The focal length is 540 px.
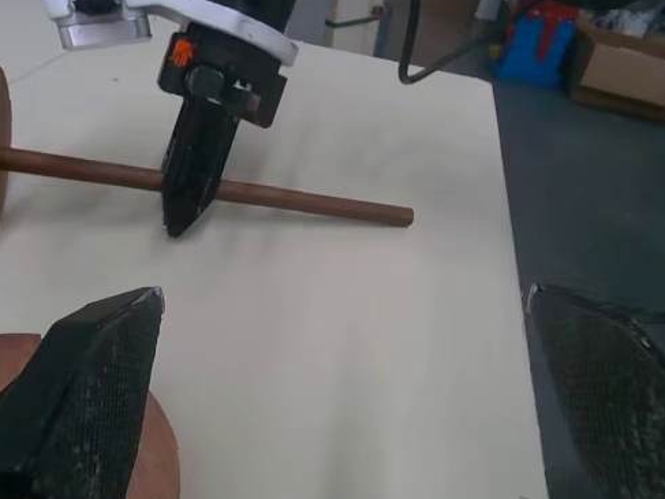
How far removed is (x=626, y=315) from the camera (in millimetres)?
78

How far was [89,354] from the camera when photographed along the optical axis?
0.07m

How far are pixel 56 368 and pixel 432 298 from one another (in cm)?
23.7

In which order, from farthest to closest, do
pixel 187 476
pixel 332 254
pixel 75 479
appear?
pixel 332 254, pixel 187 476, pixel 75 479

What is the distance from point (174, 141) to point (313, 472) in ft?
0.57

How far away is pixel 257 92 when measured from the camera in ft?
0.87

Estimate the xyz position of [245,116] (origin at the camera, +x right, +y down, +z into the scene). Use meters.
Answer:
(-0.044, -0.067, 0.270)

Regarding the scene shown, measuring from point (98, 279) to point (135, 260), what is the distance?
21mm

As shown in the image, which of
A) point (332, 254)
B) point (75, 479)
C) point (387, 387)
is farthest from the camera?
point (332, 254)

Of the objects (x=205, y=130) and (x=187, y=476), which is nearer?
(x=187, y=476)

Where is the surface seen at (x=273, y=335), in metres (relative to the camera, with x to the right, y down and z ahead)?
(-0.027, 0.040, 0.247)

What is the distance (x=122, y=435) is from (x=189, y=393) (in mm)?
143

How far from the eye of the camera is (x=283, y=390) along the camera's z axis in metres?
0.22

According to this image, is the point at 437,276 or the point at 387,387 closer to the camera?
the point at 387,387

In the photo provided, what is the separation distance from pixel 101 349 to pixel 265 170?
298mm

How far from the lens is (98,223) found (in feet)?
0.94

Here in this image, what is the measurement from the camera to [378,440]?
0.700ft

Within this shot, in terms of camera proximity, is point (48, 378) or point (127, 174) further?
point (127, 174)

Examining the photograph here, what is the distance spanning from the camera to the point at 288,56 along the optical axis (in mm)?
268

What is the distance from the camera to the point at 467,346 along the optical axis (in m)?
0.26

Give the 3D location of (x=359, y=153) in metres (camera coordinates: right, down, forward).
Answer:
(0.020, -0.070, 0.401)

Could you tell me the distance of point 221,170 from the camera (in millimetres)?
283

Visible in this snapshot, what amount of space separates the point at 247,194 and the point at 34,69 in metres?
0.26
